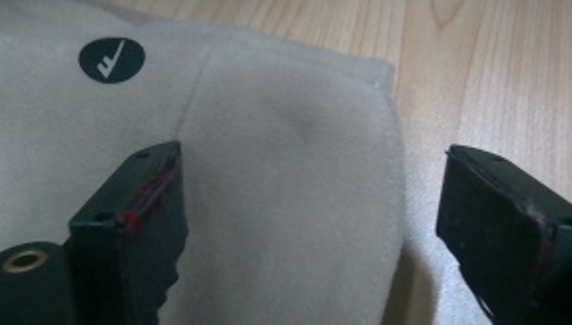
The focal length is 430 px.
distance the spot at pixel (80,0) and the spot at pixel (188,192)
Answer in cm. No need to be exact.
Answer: 9
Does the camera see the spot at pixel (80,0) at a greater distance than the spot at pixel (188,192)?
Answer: Yes
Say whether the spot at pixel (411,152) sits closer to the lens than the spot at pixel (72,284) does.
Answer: No
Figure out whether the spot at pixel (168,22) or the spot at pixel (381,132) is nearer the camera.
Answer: spot at pixel (381,132)
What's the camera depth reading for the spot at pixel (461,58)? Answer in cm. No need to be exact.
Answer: 14
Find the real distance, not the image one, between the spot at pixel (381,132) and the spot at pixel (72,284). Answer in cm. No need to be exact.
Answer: 7
